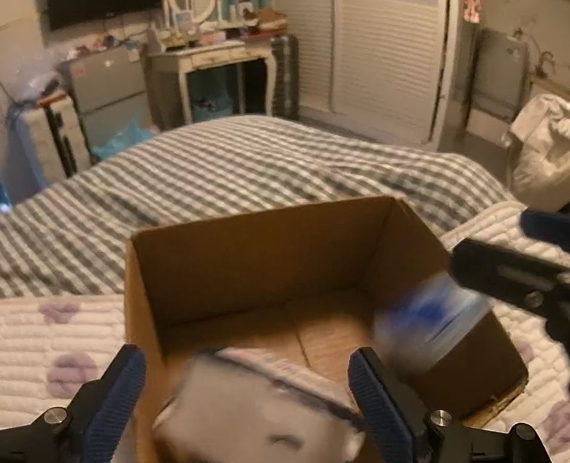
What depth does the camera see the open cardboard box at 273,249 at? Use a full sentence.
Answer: Looking through the camera, the open cardboard box at 273,249 is about 0.249 metres away.
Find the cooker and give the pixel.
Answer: There isn't a cooker in this view.
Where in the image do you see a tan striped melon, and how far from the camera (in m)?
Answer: I can't tell, because I don't see any tan striped melon.
